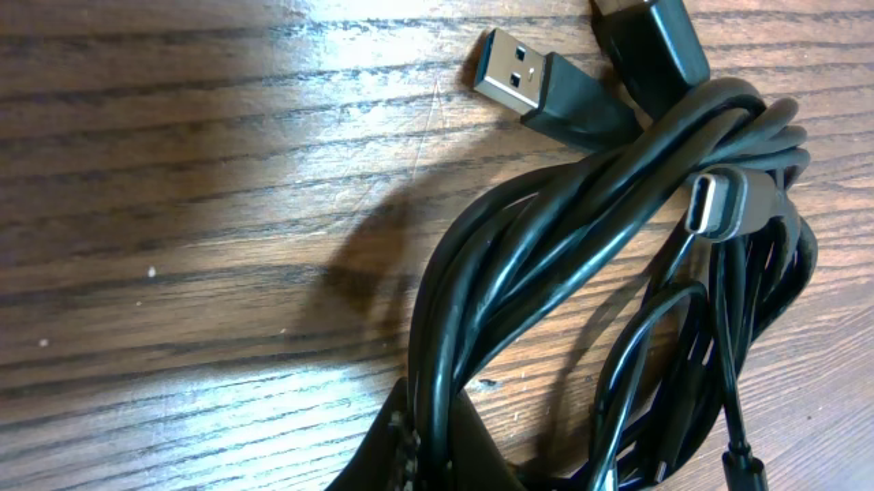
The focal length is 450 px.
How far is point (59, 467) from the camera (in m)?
0.081
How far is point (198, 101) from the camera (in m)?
0.070
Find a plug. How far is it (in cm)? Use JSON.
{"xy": [536, 82], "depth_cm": 9.0}
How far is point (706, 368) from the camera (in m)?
0.147
